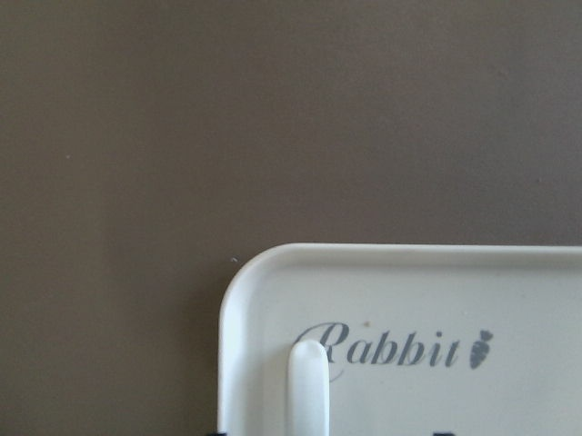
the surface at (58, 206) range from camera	20.8 centimeters.
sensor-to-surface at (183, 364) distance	19.8 centimeters.
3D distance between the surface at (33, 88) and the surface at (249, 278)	14.8 centimeters.
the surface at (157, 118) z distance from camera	20.5 centimeters.
